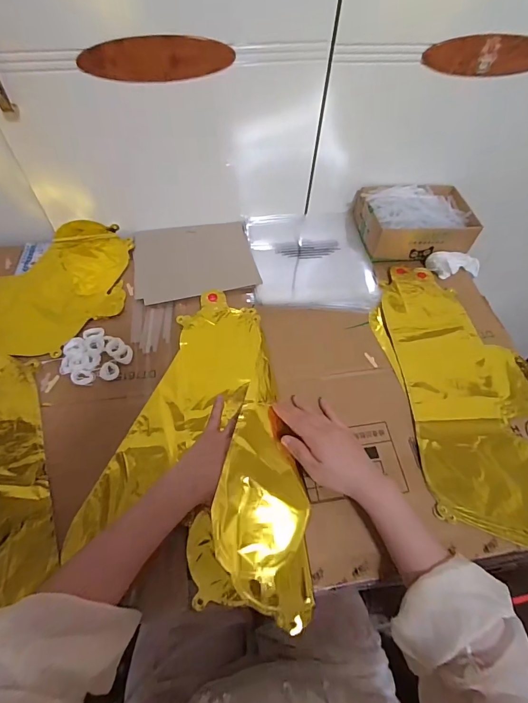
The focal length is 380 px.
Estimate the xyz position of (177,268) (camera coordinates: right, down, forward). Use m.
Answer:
(-0.151, -0.146, 0.655)

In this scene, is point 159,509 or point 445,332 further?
point 445,332

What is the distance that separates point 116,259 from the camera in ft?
2.187

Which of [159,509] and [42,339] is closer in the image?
[159,509]

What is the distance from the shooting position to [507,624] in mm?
360

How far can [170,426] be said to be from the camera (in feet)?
1.635

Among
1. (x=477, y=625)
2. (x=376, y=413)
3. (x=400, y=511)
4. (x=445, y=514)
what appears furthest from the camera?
(x=376, y=413)

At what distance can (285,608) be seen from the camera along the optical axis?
41.0 cm

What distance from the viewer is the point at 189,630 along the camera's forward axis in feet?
1.691

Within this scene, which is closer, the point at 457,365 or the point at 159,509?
the point at 159,509

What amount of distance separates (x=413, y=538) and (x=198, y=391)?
0.307 m

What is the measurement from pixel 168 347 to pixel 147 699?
435 mm

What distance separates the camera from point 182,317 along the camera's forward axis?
58.5cm

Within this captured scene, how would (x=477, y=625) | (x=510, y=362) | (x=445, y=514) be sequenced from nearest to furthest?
(x=477, y=625) → (x=445, y=514) → (x=510, y=362)

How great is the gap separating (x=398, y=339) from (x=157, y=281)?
405 mm

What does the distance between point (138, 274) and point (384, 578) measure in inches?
21.98

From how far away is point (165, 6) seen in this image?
53.8 centimetres

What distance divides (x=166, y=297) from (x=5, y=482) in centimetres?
33.1

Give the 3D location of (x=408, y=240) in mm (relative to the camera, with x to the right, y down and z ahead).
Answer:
(248, -192, 646)

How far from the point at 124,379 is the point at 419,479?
0.416 meters

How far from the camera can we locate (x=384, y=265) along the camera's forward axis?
69.7 centimetres

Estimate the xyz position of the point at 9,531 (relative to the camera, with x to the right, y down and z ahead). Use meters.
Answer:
(-0.286, 0.202, 0.432)

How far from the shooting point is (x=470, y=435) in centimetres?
51.9
